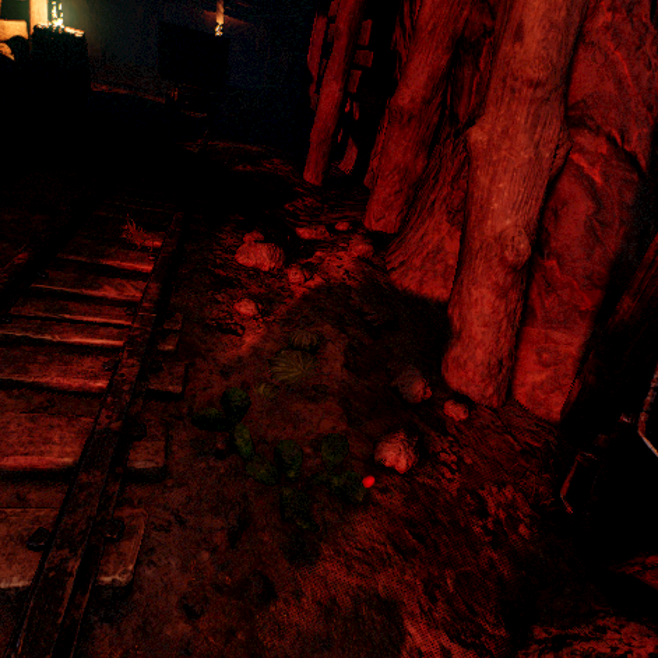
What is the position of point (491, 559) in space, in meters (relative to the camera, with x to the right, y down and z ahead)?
(0.63, 0.88, 1.80)

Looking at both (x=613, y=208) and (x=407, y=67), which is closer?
(x=613, y=208)

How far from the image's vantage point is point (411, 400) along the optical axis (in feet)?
7.37

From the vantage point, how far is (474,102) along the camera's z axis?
3126mm

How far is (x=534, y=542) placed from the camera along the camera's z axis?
191 cm

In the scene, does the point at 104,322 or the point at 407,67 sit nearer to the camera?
the point at 104,322

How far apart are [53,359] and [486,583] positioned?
196 cm

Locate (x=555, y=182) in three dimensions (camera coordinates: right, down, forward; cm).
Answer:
(128, -84, 251)

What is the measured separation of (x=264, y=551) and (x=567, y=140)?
8.03ft

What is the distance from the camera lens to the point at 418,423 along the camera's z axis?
2.23m

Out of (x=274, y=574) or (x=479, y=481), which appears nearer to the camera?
(x=274, y=574)

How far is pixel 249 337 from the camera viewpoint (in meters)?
2.48

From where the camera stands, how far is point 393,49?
5.61m

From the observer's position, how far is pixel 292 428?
6.71 feet

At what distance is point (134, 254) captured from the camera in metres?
2.96

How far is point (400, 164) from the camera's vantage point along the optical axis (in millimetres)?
3856

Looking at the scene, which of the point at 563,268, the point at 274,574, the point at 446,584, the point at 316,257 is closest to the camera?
the point at 274,574

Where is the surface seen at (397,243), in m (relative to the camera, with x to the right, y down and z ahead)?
(0.57, -0.72, 3.71)

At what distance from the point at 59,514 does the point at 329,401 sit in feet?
3.78

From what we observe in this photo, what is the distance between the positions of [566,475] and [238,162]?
203 inches

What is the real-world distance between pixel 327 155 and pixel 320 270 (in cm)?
295

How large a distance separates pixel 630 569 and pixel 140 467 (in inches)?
62.1

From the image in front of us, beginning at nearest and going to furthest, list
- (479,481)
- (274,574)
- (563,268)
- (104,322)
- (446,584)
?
(274,574)
(446,584)
(479,481)
(104,322)
(563,268)
